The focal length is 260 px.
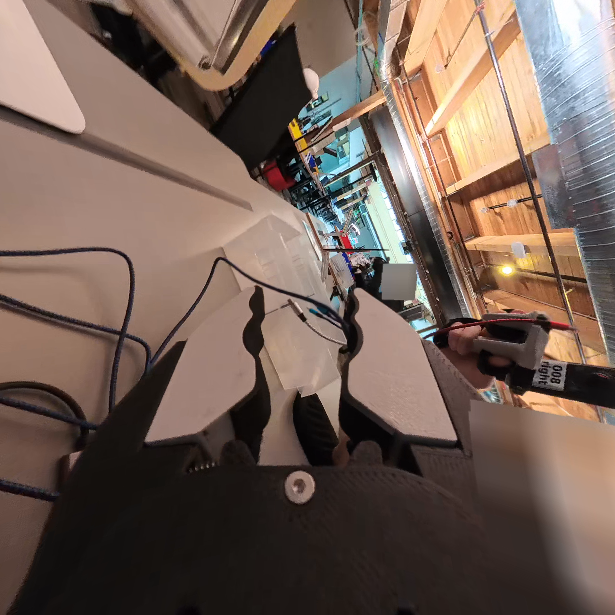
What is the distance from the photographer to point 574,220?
209.6 centimetres

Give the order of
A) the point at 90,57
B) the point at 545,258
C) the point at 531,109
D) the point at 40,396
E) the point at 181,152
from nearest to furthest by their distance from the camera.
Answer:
1. the point at 40,396
2. the point at 90,57
3. the point at 181,152
4. the point at 531,109
5. the point at 545,258

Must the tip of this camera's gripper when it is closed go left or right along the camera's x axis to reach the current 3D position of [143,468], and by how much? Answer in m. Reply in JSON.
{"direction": "left", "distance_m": 0.036}

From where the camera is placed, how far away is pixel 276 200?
1141 millimetres

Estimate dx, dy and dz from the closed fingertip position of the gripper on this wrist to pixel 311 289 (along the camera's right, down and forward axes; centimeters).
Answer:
(1.0, -3.2, 45.8)

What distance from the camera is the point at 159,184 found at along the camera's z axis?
336 millimetres

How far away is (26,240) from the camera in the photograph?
0.172m

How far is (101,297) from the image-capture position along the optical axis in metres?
0.205

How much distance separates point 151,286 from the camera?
0.257 meters

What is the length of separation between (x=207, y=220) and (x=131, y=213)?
0.505 feet

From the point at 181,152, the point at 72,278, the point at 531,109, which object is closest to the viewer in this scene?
the point at 72,278

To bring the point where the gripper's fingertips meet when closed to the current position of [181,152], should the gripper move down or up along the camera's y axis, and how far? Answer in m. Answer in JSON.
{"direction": "up", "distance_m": 0.245}

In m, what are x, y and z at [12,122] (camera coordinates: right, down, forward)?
(-0.220, -0.137, 0.192)

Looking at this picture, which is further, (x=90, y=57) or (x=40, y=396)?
(x=90, y=57)

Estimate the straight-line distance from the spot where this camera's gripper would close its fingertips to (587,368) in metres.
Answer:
0.379

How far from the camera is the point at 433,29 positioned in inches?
163.29

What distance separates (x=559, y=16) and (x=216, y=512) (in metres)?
2.940

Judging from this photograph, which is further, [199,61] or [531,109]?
[531,109]

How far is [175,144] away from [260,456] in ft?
1.576

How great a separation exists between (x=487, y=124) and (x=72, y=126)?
538.7cm

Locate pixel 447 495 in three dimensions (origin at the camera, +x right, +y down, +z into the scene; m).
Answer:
(0.026, 0.036, 0.049)

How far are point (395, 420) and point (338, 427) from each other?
0.626 m

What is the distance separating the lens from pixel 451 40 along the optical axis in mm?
3934

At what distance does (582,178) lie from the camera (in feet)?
6.252

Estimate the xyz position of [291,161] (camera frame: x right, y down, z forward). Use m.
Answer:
(-0.282, -2.497, 4.405)

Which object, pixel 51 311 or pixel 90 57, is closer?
pixel 51 311
